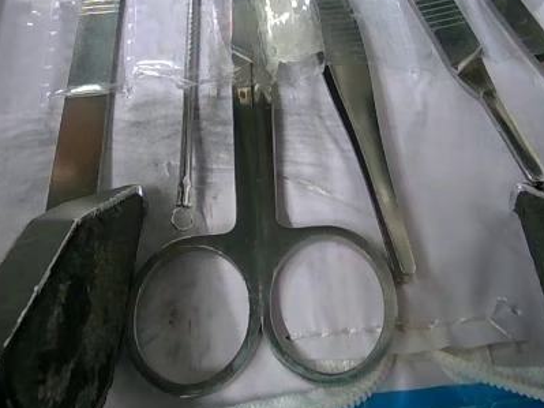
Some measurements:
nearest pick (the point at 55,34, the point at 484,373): the point at 484,373
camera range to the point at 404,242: 10 centimeters
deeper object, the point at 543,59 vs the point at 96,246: the point at 543,59
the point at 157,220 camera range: 10 centimeters
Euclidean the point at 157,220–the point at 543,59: 9 centimeters
